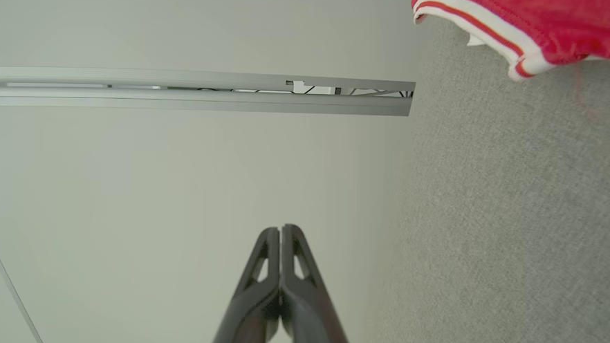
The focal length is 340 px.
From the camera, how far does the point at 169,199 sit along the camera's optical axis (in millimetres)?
678

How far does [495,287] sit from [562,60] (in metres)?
0.134

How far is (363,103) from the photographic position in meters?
0.628

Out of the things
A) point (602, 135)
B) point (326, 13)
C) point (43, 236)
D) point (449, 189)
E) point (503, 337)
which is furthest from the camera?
point (43, 236)

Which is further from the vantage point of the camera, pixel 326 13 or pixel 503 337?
pixel 326 13

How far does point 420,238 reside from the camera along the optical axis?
12.80 inches

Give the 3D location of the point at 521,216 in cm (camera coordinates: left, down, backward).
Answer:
(-11.8, 2.5, -19.5)

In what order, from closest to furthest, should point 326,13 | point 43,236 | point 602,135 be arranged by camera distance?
point 602,135 < point 326,13 < point 43,236

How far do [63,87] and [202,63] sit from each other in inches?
9.87

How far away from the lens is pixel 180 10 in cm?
53.9

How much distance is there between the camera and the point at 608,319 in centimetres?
14.3

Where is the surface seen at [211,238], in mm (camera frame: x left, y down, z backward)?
(204, 147, -729)

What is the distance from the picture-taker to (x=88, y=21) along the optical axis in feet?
1.754

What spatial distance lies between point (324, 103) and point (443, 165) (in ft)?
1.179

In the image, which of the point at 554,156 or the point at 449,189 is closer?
the point at 554,156

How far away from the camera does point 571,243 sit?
162 mm

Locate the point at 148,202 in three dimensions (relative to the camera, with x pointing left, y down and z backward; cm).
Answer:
(32.4, 6.5, -67.7)

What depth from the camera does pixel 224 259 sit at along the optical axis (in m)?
0.755

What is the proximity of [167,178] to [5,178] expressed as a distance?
0.334m

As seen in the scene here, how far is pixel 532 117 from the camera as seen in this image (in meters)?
0.192

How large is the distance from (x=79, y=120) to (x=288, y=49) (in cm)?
40.0

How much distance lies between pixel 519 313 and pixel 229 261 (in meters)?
0.648
